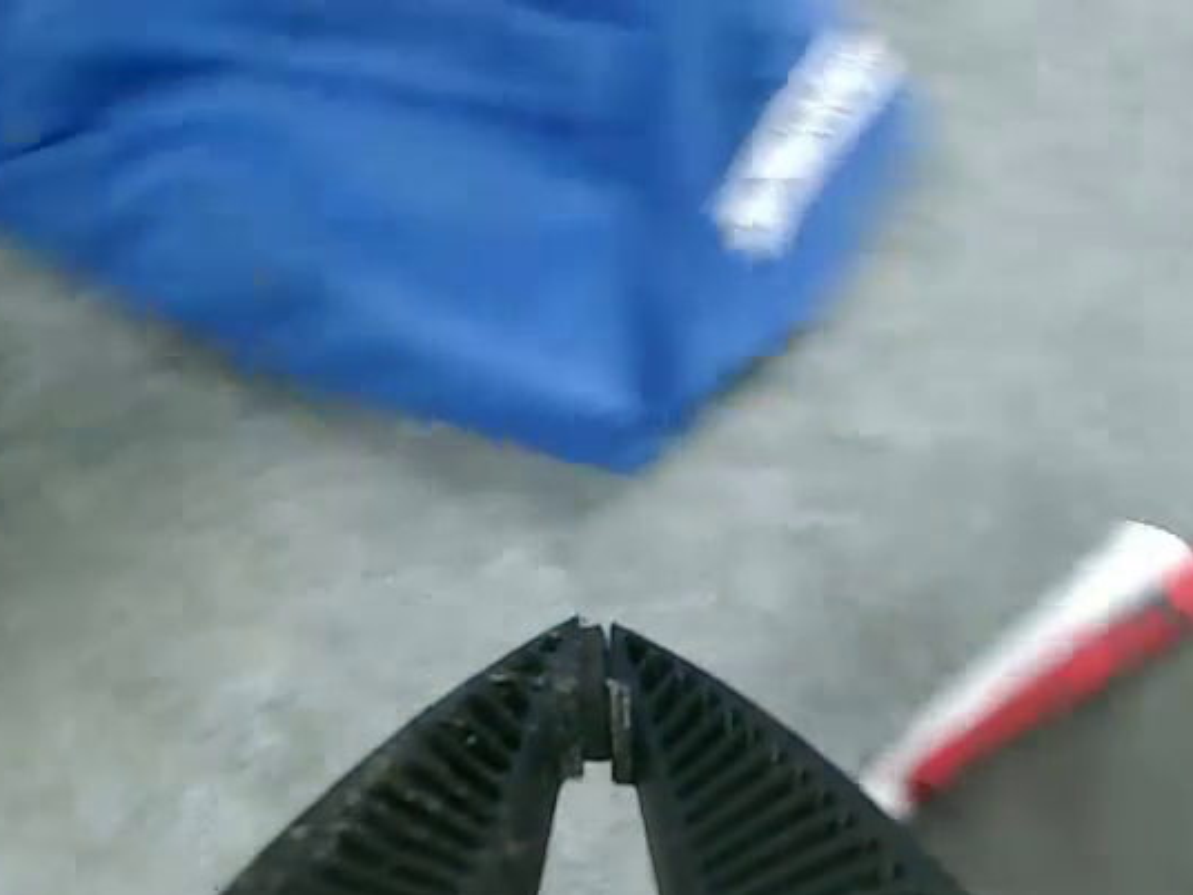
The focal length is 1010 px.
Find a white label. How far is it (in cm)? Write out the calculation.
Pixel: (846, 76)
Edges: (764, 114), (835, 164)
Size in the image = sqrt((835 - 764)^2 + (164 - 114)^2) = 87 px
Actual size: about 2.0 cm
Depth = focal length * actual size / size in the image = 1010 * 2.0 / 87 = 23.2 cm
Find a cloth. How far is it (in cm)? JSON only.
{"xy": [437, 210], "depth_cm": 22.0}
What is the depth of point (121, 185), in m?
0.20
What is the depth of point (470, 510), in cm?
23.8
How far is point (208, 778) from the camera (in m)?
0.24
